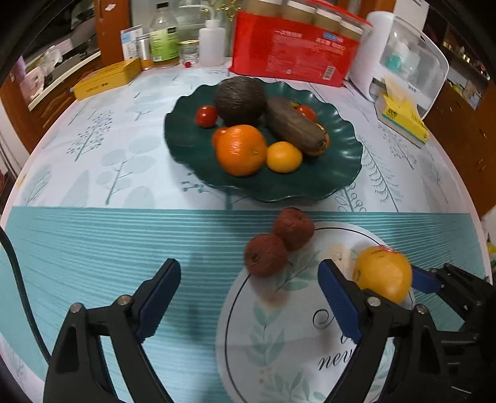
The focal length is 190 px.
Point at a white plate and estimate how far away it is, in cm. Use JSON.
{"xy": [283, 349], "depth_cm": 11.2}
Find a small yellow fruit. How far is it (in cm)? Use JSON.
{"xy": [285, 158], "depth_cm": 16.7}
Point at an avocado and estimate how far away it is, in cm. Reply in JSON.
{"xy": [240, 99], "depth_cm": 17.5}
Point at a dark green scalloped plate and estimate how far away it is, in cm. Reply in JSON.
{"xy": [321, 175], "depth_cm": 18.7}
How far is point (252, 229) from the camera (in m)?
0.160
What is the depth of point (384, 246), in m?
0.120
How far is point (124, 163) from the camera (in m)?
0.184
